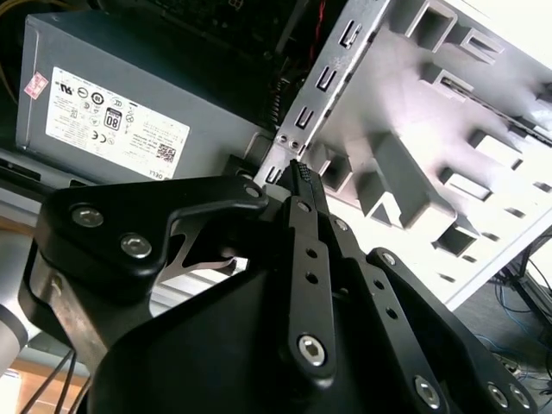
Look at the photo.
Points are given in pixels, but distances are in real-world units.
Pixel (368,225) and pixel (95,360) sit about 0.381 m from each other.
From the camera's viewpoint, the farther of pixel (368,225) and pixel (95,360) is pixel (368,225).
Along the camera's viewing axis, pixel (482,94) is 0.324 m out.
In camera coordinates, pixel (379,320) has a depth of 0.081 m.
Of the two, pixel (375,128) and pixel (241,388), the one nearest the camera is pixel (241,388).
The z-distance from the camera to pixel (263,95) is 0.249 m.
